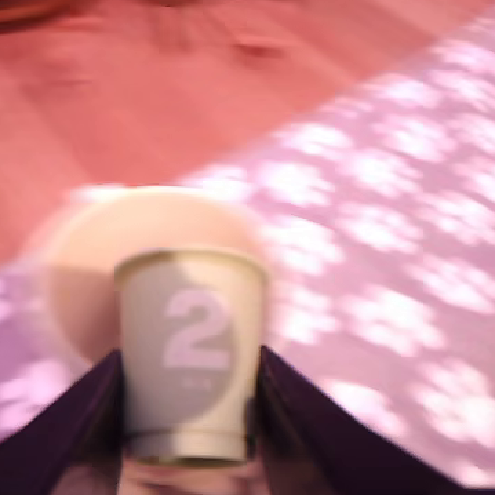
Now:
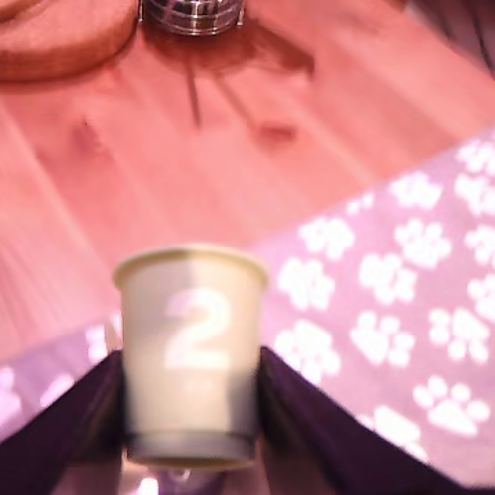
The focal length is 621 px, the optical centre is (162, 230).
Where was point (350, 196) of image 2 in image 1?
[336, 99]
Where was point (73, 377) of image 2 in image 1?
[64, 277]
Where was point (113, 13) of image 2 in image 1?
out of view
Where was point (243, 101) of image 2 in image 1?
[221, 26]
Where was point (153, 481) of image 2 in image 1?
hidden
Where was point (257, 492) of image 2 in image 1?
hidden
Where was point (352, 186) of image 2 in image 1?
[337, 91]
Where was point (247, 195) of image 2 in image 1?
[231, 106]
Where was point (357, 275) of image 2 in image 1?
[348, 167]
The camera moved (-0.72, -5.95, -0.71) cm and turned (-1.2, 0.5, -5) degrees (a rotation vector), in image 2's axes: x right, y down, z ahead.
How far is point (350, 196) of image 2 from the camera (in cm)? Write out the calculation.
Same point in image 1: (336, 99)
Lens distortion: small
With the camera's turn undone = (336, 99) rotated by (1.2, -0.5, 5) degrees = (342, 101)
Parallax in y = 101 - 196 = -95 px
Pixels from centre = 101 - 230 = -129 px
Depth = (focal length * move down - pixels from centre * move ahead) / parallax = (621 * (-5.95) - (-129) * (-0.71)) / (-95) = (-3694.95 - 91.59) / (-95) = -3786.54 / (-95) = 39.9 cm
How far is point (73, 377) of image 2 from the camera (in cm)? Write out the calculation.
Same point in image 1: (64, 277)
Lens distortion: small
With the camera's turn undone = (64, 277) rotated by (1.2, -0.5, 5) degrees = (55, 255)
Parallax in y = 255 - 377 = -122 px
Pixels from centre = 255 - 230 = 25 px
Depth = (focal length * move down - pixels from centre * move ahead) / parallax = (621 * (-5.95) - 25 * (-0.71)) / (-122) = (-3694.95 - (-17.75)) / (-122) = -3677.2 / (-122) = 30.1 cm
